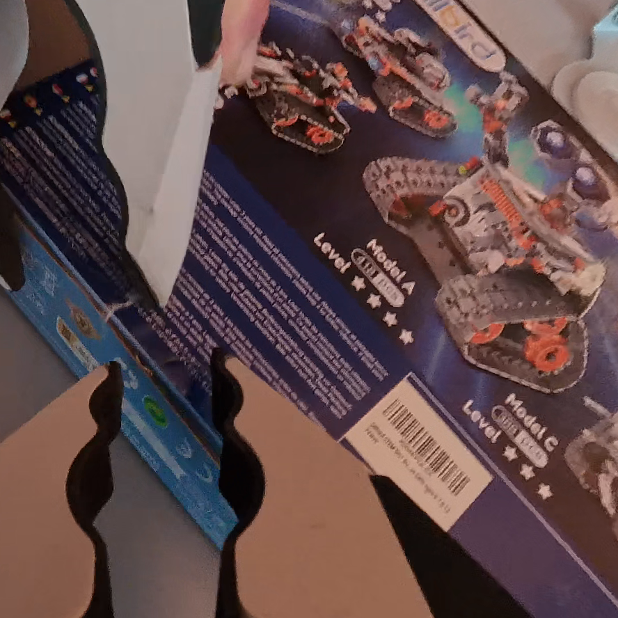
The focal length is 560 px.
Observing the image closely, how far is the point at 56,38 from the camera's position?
10.59 inches

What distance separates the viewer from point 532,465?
194 millimetres

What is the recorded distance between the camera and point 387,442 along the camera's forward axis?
175 mm

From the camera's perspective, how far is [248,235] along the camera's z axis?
189 mm

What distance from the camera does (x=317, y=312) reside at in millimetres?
186

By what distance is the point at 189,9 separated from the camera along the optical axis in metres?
0.11

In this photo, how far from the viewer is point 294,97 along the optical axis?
0.23 meters
